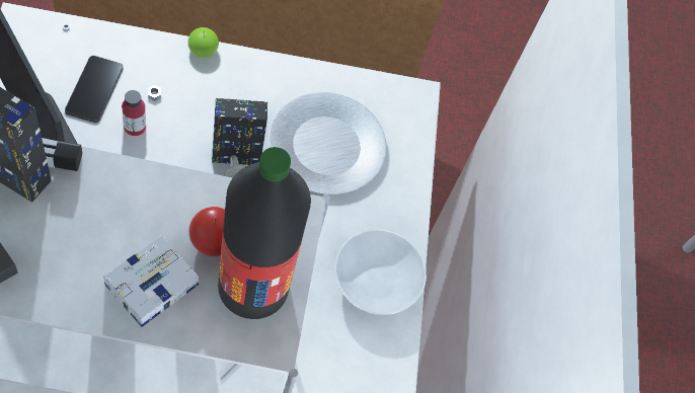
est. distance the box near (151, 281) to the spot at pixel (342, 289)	2 ft
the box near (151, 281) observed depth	4 ft
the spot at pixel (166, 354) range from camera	5 ft
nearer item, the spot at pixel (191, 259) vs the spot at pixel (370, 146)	The spot at pixel (191, 259)
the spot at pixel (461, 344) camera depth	7 ft
